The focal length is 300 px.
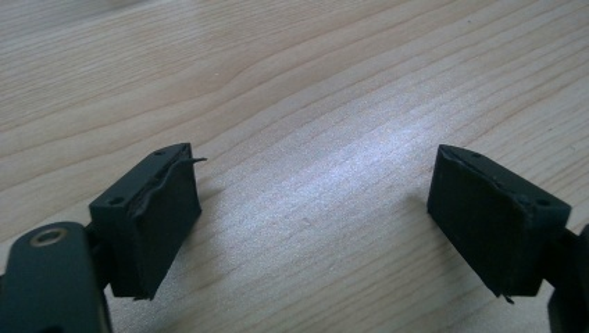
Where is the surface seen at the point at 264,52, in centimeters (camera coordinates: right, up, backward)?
(-1.3, 5.1, -13.3)

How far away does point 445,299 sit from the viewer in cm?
9.3

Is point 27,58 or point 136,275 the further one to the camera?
point 27,58

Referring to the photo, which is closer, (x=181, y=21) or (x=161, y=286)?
(x=161, y=286)

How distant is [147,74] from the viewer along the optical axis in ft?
0.42

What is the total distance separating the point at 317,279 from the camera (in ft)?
0.31

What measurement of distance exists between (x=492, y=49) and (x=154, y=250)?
0.16 meters

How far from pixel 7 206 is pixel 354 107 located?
130mm

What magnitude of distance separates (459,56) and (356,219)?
0.301 ft

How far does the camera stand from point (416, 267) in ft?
0.32

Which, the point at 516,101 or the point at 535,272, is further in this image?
the point at 516,101

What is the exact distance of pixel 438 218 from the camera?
0.10 m

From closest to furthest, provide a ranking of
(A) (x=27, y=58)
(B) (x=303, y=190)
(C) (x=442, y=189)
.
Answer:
(C) (x=442, y=189) → (B) (x=303, y=190) → (A) (x=27, y=58)

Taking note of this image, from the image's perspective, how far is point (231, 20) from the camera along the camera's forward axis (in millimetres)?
141

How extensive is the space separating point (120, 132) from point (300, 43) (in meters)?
0.08

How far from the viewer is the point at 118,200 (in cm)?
6.3

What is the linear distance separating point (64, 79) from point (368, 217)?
0.442ft

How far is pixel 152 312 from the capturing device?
0.09 metres

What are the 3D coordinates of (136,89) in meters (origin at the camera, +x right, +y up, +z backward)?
(-0.065, 0.032, -0.124)

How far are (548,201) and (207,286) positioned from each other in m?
0.09

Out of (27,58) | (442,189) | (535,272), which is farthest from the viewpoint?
(27,58)

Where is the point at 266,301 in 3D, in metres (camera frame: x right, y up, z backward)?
(-0.009, -0.041, -0.092)

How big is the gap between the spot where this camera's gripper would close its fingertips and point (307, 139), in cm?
1.4

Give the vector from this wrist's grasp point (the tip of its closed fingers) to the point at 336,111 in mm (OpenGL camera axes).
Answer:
(7, 24, -10)

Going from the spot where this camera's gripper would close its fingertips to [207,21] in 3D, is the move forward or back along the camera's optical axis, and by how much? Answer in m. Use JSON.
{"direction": "forward", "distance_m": 0.029}

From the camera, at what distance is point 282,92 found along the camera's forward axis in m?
0.12

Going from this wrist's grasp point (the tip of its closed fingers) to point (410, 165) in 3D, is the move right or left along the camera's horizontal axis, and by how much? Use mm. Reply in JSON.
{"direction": "right", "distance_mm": 33}
